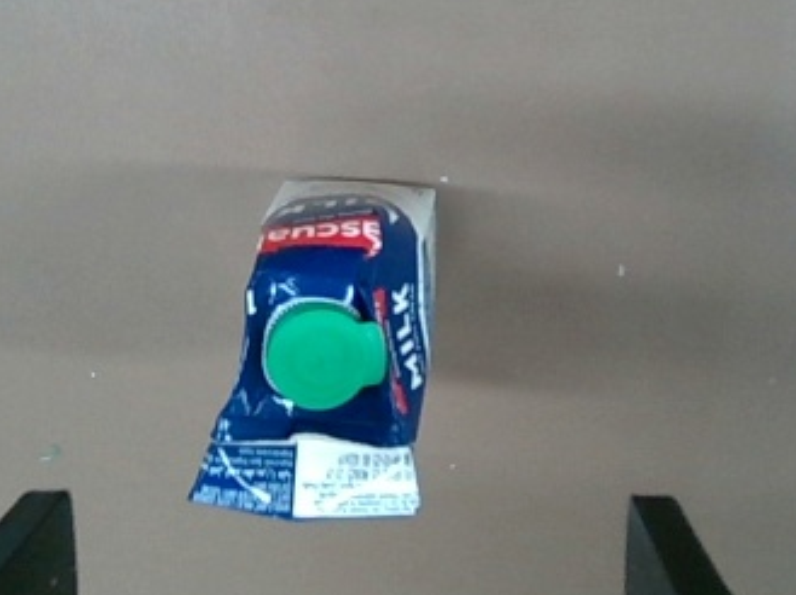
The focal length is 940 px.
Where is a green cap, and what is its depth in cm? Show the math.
Position in the image: (322, 354)
Opposite edges: (264, 355), (385, 355)
Size in pixels = 385 - 264 = 121 px
True size ≈ 3.6 cm
Distance from the camera = focal length * true size / size in pixels = 940 * 3.6 / 121 = 28.0 cm
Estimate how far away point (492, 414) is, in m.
0.487
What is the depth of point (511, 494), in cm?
49.5
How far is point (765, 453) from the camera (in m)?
0.489
